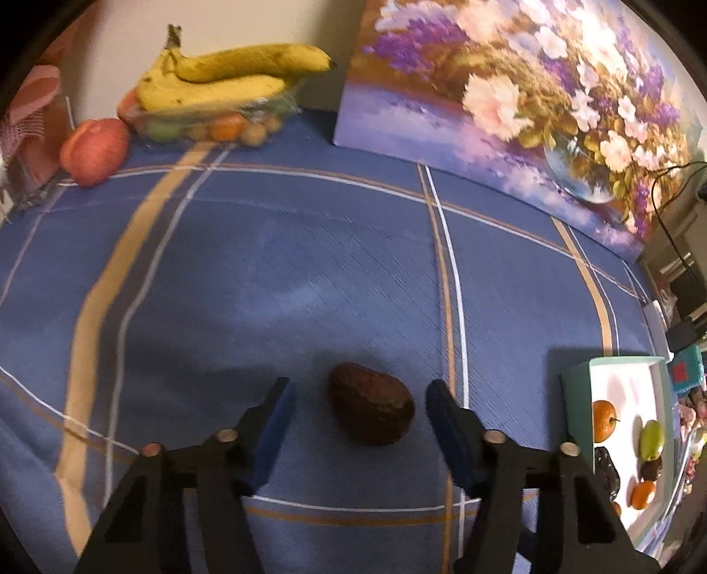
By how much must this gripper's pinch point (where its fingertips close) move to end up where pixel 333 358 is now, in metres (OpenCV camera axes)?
(-0.012, -0.010, 0.008)

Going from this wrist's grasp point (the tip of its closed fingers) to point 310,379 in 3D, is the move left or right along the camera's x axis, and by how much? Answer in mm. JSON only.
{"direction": "left", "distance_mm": 23}

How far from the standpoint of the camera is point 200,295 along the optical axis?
0.444 feet

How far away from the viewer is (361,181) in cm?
20.8

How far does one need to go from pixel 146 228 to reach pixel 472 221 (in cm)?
26.4

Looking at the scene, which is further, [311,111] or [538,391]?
[311,111]

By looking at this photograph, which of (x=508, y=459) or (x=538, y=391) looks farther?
(x=538, y=391)

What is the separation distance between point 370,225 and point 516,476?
6.73 inches

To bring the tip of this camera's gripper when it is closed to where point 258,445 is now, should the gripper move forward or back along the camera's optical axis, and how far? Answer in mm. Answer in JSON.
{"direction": "back", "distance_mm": 61}

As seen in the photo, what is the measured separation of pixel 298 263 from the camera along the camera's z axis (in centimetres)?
15.8

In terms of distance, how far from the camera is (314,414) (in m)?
0.124

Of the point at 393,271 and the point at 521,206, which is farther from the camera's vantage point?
the point at 521,206

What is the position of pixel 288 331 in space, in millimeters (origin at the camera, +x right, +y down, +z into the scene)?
(-36, 11, 139)

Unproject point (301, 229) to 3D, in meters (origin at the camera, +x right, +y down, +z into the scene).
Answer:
(-0.037, -0.053, 0.171)

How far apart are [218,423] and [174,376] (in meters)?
0.034

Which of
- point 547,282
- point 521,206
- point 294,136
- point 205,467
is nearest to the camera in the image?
point 205,467

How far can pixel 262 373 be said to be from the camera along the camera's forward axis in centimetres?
12.7

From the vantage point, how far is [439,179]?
0.785 ft

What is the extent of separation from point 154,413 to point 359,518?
0.115m

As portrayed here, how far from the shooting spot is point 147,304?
0.408 feet

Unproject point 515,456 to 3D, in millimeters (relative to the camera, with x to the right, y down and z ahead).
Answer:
(47, 43, 62)

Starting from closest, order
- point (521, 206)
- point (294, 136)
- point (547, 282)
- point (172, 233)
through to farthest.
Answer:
point (172, 233), point (547, 282), point (294, 136), point (521, 206)

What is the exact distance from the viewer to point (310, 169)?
0.204 meters

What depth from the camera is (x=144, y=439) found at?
0.310 feet

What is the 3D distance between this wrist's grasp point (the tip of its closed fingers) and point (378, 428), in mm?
29

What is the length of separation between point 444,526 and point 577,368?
0.144 m

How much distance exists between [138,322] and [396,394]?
14.6cm
